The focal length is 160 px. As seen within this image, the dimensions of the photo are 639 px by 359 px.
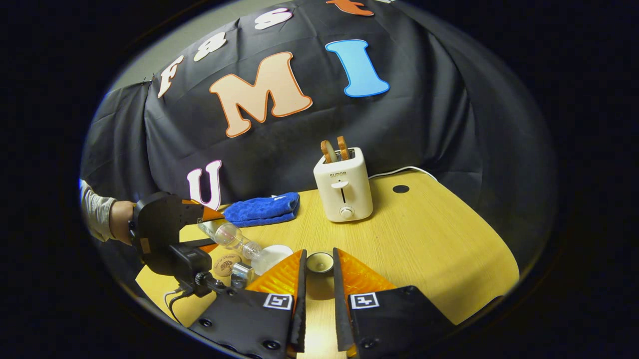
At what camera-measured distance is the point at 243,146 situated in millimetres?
615

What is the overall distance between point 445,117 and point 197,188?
119.6 cm

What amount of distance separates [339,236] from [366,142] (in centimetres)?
37.6

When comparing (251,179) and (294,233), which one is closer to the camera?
(294,233)

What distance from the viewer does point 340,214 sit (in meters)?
0.38

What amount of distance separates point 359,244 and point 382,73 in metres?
0.60

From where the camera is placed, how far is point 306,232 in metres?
0.40

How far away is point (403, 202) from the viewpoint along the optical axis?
0.40 meters

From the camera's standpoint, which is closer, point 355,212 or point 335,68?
point 355,212

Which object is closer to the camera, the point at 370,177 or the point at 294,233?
the point at 294,233

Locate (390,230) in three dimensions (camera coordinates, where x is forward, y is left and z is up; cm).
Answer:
(31.8, -15.8, -11.8)

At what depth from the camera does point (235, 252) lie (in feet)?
1.19

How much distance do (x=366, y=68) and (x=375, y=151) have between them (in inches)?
14.18

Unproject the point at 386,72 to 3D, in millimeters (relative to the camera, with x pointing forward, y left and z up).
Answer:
(388, -231, 441)

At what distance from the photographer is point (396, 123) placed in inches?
18.58

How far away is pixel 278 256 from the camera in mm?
259

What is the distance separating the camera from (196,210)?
247mm

